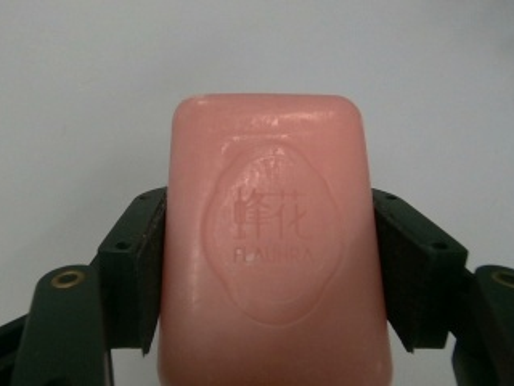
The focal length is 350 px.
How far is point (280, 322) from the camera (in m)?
0.07
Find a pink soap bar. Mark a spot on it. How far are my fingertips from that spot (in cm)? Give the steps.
Where the fingertips would meet: at (256, 216), depth ≈ 11.4 cm
Pink soap bar: at (272, 309), depth ≈ 7.0 cm
Ahead = object depth - fingertip depth = 7.0 - 11.4 = -4.4 cm
Right of the fingertips ≈ 0.0 cm
Down from the fingertips ≈ 1.6 cm
Distance = √(ahead² + right² + down²) = √((-4.4)² + 0.0² + 1.6²) = 4.7 cm
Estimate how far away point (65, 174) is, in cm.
17.3
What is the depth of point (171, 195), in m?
0.08
